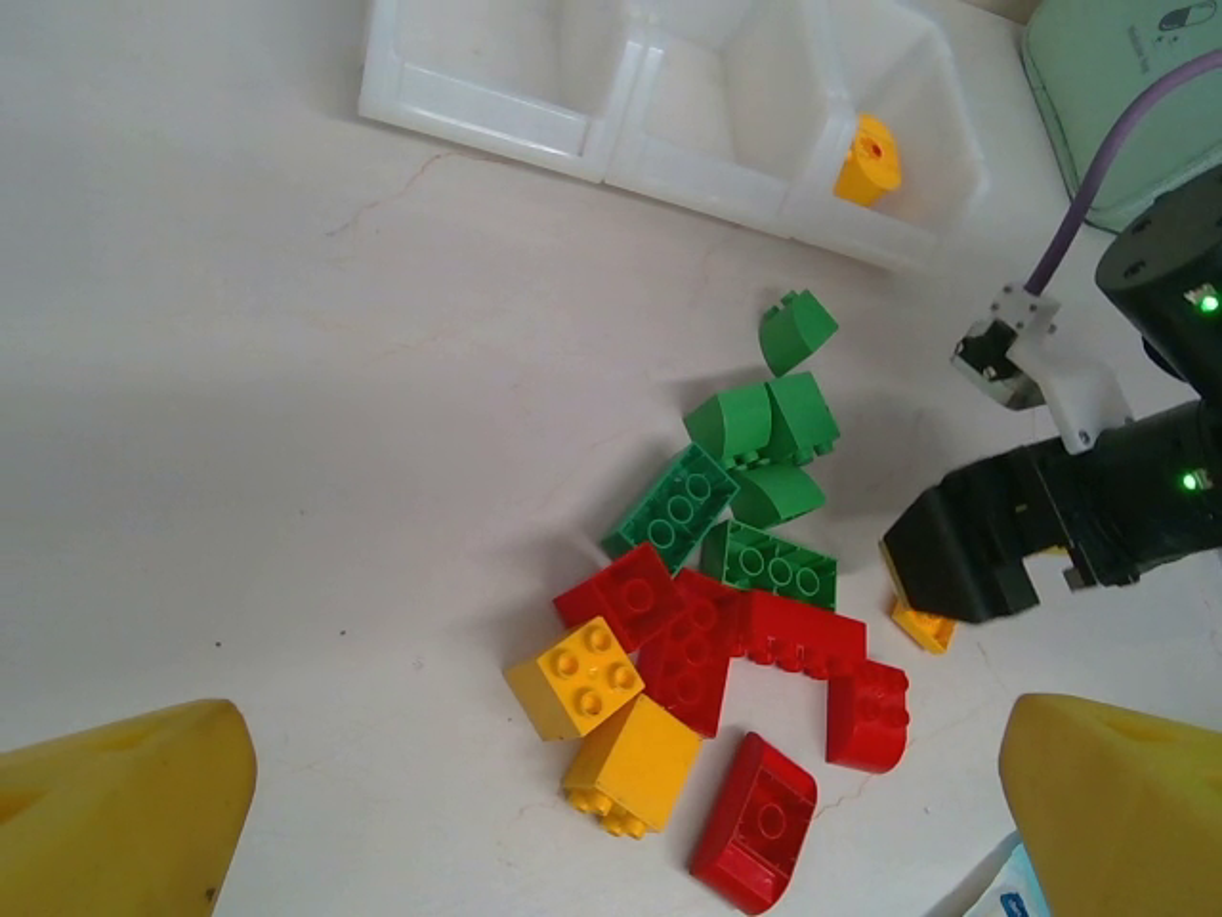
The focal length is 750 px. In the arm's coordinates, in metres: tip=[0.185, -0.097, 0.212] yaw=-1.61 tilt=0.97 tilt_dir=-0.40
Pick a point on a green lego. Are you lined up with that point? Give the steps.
Green lego: at (680, 507)
Spot straight below the gripper: (361, 779)
Gap right in the picture ≈ 0.119 m
Gap up in the picture ≈ 0.111 m
Picture right, in the arm's axes = (cos(yaw), sin(yaw)) = (cos(-1.61), sin(-1.61)) = (-0.039, -0.999)
Picture up, in the arm's axes = (-sin(yaw), cos(yaw)) = (0.999, -0.039)
Move = gap right × picture right + gap up × picture up = 0.119 × (-0.039, -0.999) + 0.111 × (0.999, -0.039) = (0.106, -0.123) m
Goal = tip + move = (0.185, -0.097) + (0.106, -0.123) = (0.291, -0.220) m
Distance to move = √(0.106² + (-0.123)²) = 0.162 m
Lined up (within 0.02 m)? 0.162 ≥ 0.02, so no
